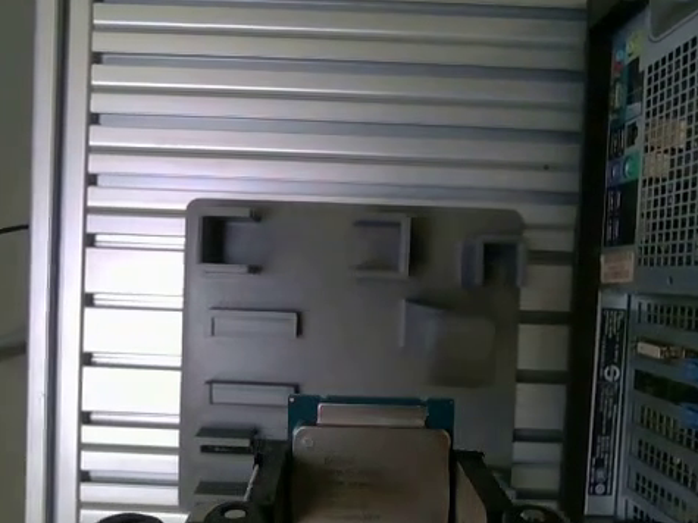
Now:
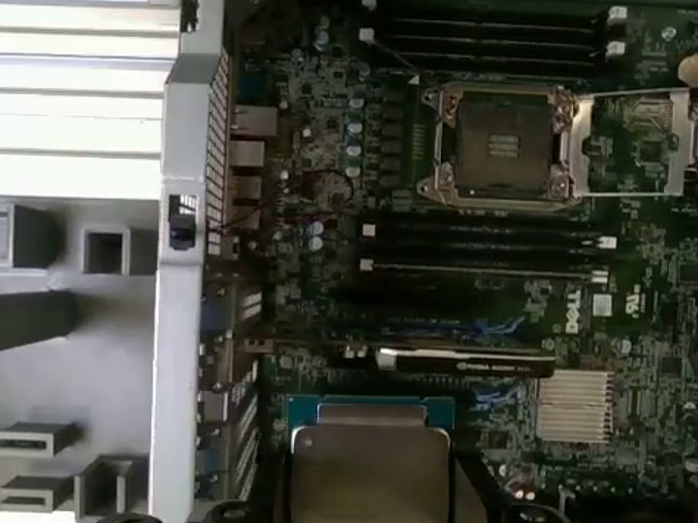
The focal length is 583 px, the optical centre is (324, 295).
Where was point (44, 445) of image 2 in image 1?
hidden
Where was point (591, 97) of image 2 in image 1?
out of view
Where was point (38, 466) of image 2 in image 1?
hidden
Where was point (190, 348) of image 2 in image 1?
out of view
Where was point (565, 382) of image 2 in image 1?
out of view
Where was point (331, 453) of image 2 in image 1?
moved
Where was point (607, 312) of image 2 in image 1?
out of view
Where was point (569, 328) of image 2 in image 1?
out of view
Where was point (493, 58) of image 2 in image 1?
out of view
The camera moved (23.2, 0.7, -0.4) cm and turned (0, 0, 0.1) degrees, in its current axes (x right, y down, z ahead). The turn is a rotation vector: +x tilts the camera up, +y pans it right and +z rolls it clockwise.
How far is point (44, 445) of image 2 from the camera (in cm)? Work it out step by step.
Same point in image 1: hidden, so can't triangulate
Estimated depth: about 36.3 cm
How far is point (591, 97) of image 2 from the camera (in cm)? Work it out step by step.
Same point in image 1: out of view, so can't triangulate
Estimated depth: about 34.2 cm
